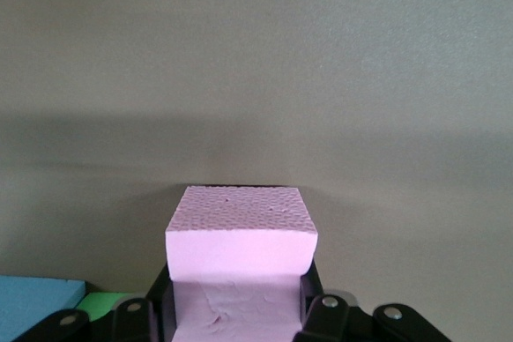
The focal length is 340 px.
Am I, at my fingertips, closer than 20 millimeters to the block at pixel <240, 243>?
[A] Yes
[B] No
[B]
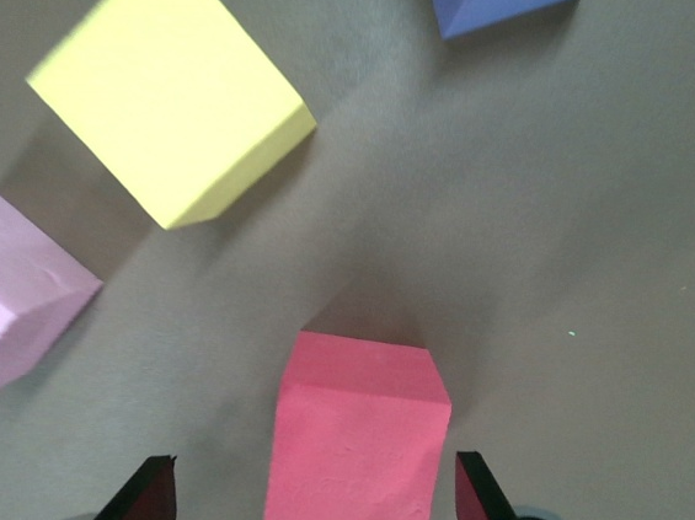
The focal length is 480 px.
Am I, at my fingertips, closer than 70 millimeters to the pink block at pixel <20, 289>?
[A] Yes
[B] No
[B]
